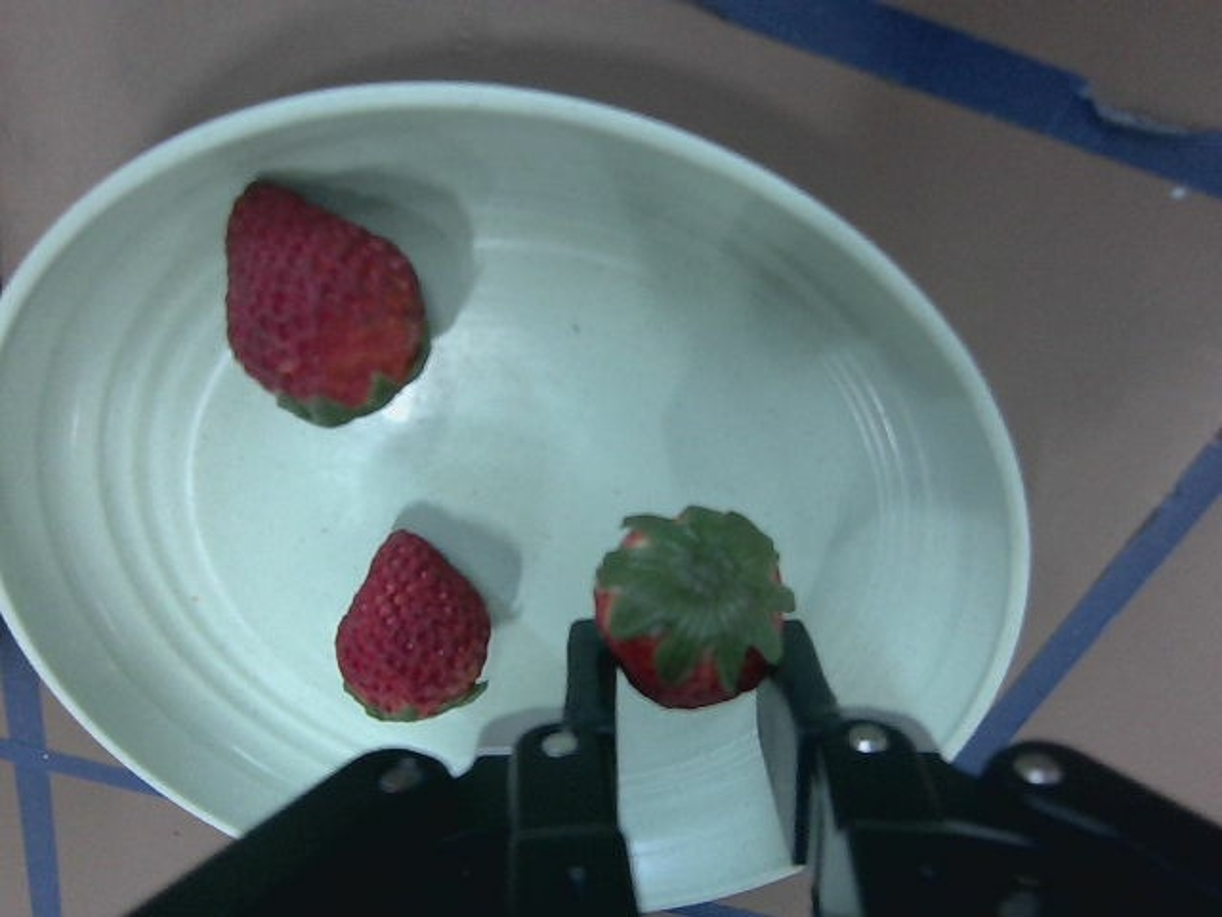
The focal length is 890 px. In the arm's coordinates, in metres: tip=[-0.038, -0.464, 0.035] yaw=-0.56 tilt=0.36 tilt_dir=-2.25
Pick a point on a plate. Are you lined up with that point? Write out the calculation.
Plate: pixel (802, 381)
Going straight down, the gripper lands at: (690, 552)
Gap right in the image ≈ 0.019 m
Gap up in the image ≈ 0.045 m
Image right, in the arm's axes = (cos(yaw), sin(yaw)) = (cos(-0.56), sin(-0.56)) = (0.847, -0.531)
Image up, in the arm's axes = (-sin(yaw), cos(yaw)) = (0.531, 0.847)
Move = gap right × image right + gap up × image up = 0.019 × (0.847, -0.531) + 0.045 × (0.531, 0.847) = (0.040, 0.028) m
Target = tip + move = (-0.038, -0.464) + (0.040, 0.028) = (0.002, -0.436) m
Distance to move = √(0.040² + 0.028²) = 0.049 m
Lined up (within 0.02 m)? 0.049 ≥ 0.02, so no
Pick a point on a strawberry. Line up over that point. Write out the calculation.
Strawberry: pixel (692, 627)
Going straight down, the gripper lands at: (690, 552)
Gap right in the image ≈ 0.000 m
Gap up in the image ≈ 0.027 m, ignoring height (the point only appears below the landing spot because of the viewpoint)
Image right, in the arm's axes = (cos(yaw), sin(yaw)) = (cos(-0.56), sin(-0.56)) = (0.847, -0.531)
Image up, in the arm's axes = (-sin(yaw), cos(yaw)) = (0.531, 0.847)
Move = gap right × image right + gap up × image up = 0.000 × (0.847, -0.531) + 0.027 × (0.531, 0.847) = (0.014, 0.023) m
Target = tip + move = (-0.038, -0.464) + (0.014, 0.023) = (-0.024, -0.441) m
Distance to move = √(0.014² + 0.023²) = 0.027 m
Lined up before the move (within 0.02 m)? 0.027 ≥ 0.02, so no
